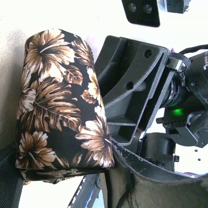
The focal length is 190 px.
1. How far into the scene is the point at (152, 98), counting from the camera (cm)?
Close to 19.8 cm.
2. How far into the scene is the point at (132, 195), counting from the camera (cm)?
Close to 6.7 cm.
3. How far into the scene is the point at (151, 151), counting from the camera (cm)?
Close to 42.5 cm.
